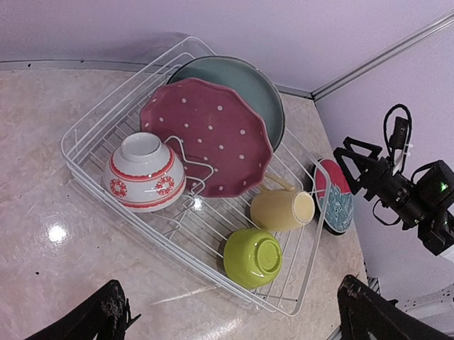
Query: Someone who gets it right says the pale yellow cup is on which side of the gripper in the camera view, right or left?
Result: right
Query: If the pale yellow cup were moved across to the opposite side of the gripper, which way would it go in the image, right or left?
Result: left
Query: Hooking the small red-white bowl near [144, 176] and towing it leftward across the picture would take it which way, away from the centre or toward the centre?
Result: away from the centre
